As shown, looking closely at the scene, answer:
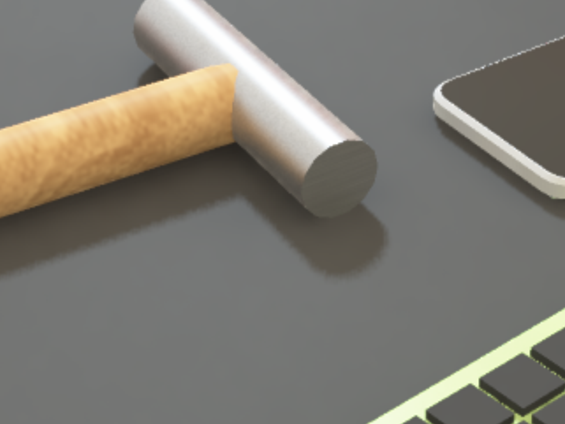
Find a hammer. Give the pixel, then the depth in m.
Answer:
[29, 168], 0.583 m

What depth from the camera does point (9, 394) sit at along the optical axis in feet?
1.736

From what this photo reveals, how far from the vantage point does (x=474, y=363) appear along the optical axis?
51.4 centimetres

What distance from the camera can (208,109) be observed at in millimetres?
607

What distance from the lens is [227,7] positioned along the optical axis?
0.700m

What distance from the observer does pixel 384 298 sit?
1.842ft
